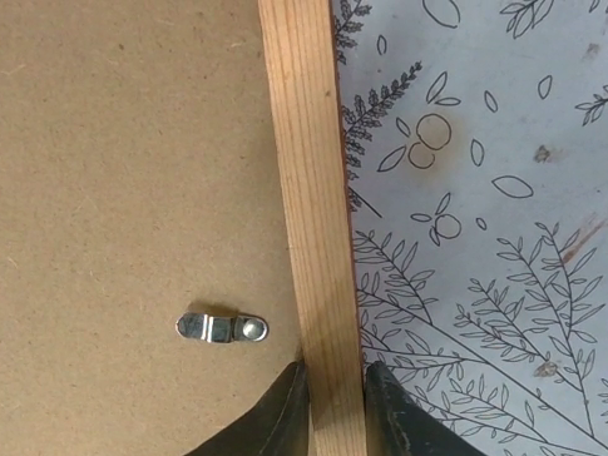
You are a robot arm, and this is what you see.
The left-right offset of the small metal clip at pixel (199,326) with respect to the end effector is 3.7 cm to the left.
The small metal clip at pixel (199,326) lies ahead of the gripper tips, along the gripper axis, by 0.8 cm.
